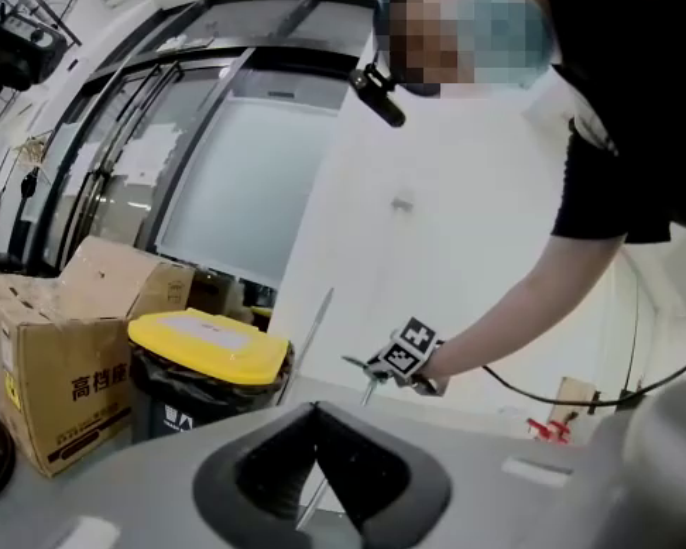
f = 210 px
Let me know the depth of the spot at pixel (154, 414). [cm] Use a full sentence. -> The spot at pixel (154, 414) has a depth from the camera of 31.9cm.
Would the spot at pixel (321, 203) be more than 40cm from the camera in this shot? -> Yes
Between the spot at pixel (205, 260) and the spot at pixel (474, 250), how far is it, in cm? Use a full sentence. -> From the spot at pixel (474, 250) to the spot at pixel (205, 260) it is 136.6cm.
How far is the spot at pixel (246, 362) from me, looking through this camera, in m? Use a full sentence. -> In camera coordinates, the spot at pixel (246, 362) has a depth of 0.389m.
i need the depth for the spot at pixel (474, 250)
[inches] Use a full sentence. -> Relative to the camera, the spot at pixel (474, 250) sits at a depth of 35.6in.
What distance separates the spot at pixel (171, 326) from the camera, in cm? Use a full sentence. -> The distance between the lens and the spot at pixel (171, 326) is 37.0cm.
